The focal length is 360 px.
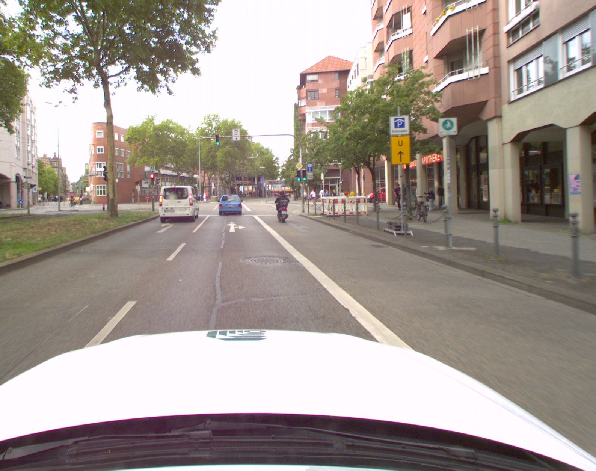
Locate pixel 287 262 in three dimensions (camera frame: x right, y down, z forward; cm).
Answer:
(-31, 58, 826)

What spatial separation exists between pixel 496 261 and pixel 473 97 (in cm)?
1116

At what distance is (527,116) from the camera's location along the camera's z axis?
1425 centimetres

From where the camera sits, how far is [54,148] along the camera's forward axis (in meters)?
29.7

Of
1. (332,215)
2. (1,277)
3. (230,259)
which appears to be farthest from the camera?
(332,215)

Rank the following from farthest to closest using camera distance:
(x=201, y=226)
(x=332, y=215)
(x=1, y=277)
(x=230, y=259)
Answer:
(x=332, y=215) > (x=201, y=226) > (x=230, y=259) > (x=1, y=277)

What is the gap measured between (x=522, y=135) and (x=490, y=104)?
1960 millimetres

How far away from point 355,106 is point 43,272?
14162 mm

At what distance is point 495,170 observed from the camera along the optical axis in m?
16.3

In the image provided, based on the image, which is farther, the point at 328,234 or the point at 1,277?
the point at 328,234

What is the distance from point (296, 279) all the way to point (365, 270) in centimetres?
157

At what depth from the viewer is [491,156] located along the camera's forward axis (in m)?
16.6

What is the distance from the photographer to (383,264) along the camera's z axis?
813 centimetres

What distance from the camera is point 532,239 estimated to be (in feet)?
36.2

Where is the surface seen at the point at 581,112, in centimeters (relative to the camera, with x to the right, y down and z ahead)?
(791, -356, 1177)

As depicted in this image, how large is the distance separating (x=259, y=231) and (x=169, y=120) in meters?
59.1

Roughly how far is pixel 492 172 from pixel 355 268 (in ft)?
38.2

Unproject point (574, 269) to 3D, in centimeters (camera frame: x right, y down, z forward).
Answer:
(453, 51, 724)

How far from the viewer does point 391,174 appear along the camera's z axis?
35662mm

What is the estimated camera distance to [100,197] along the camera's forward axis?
235 feet

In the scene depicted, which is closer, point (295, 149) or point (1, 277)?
point (1, 277)

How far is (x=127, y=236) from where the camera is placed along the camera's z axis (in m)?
12.3

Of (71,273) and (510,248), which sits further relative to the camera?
(510,248)
